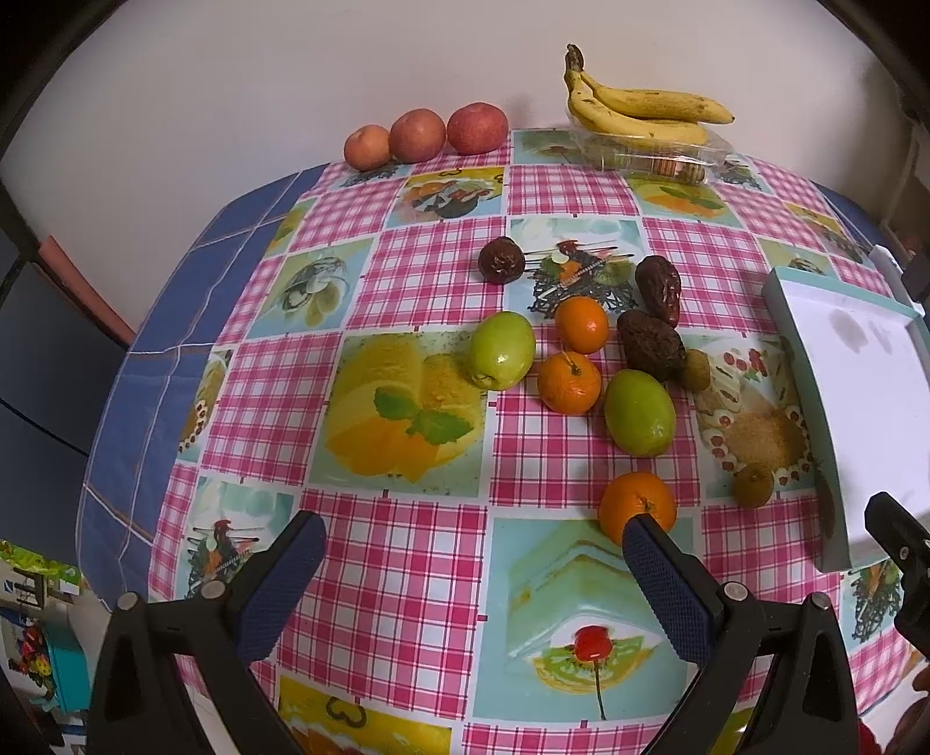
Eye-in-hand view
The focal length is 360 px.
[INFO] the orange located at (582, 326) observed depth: 19.2 cm
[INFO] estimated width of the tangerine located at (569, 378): 3.4 cm
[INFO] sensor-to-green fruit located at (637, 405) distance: 16.2 cm
